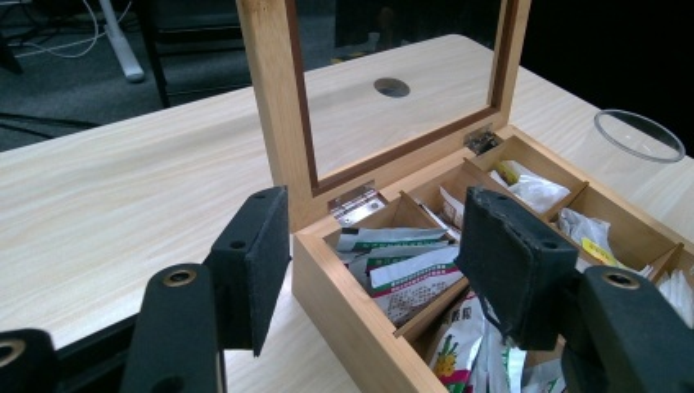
Tell me the distance from the viewpoint to the hinge at 360,202.

9.2 in

Confirm or deny: the hinge at 360,202 is wider than 2 in. Return a boolean.

False

How far does the camera sit from the lidless wooden tea box at 378,121?

9.1 in

How far from the lidless wooden tea box at 378,121 is the hinge at 360,202?

2.1 in

